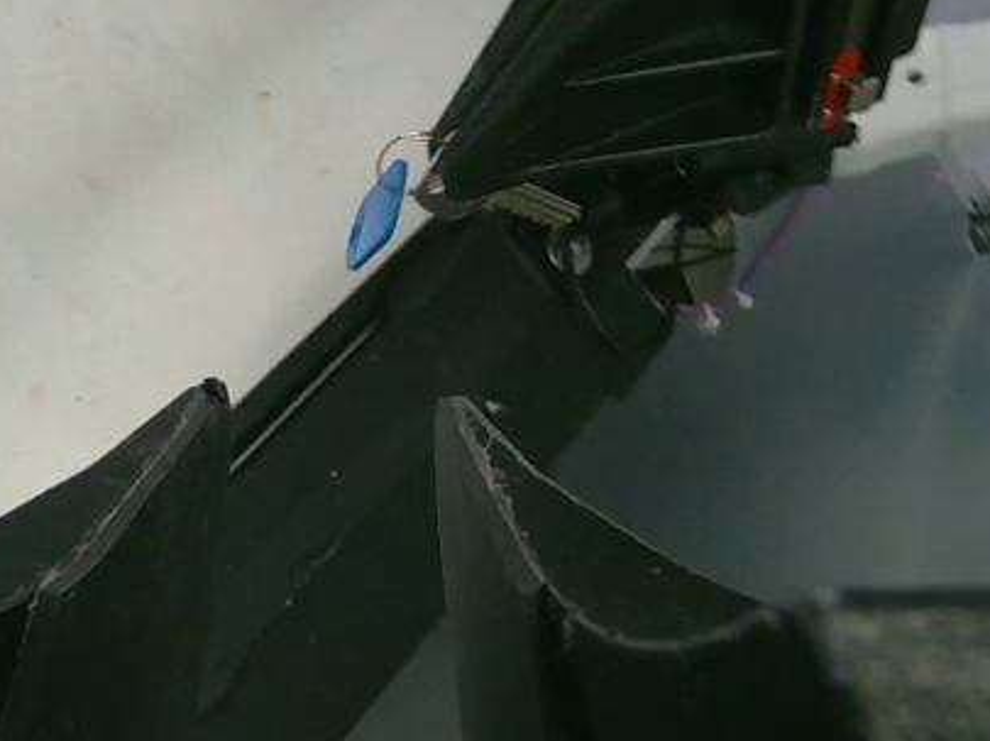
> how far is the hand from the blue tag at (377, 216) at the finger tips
4.4 inches
